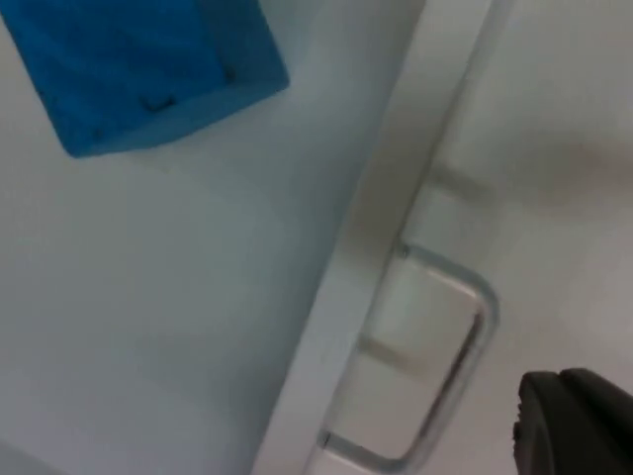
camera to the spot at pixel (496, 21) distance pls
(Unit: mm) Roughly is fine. 170
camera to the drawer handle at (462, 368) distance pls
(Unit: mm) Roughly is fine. 192
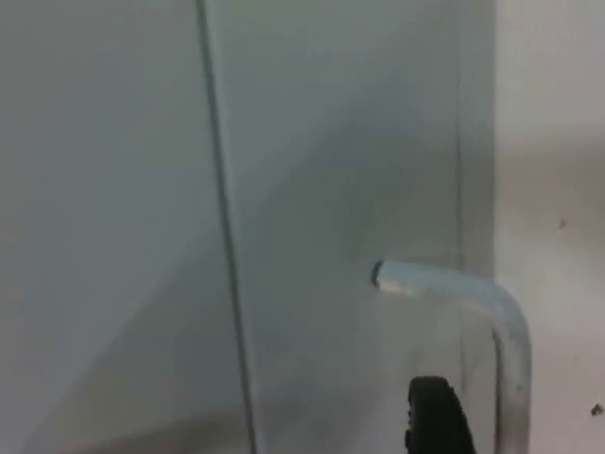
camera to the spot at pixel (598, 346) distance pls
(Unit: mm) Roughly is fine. 161
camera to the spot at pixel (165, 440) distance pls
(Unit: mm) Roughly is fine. 94
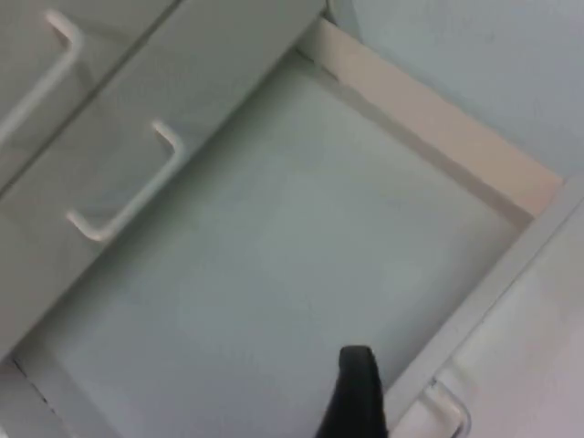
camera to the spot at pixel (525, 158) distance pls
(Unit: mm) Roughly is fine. 362
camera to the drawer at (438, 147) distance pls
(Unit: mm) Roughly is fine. 387
